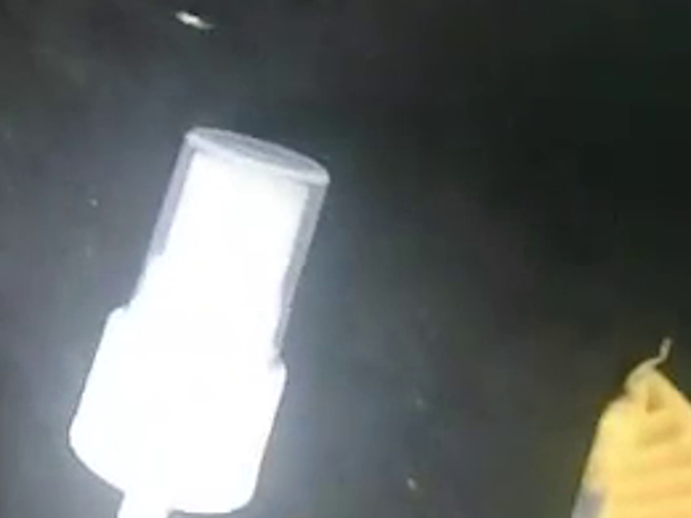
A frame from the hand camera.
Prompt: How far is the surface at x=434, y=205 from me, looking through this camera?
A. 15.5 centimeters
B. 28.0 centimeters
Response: A

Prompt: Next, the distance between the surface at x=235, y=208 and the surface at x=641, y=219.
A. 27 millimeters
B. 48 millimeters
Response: B

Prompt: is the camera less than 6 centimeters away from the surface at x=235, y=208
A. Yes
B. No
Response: B

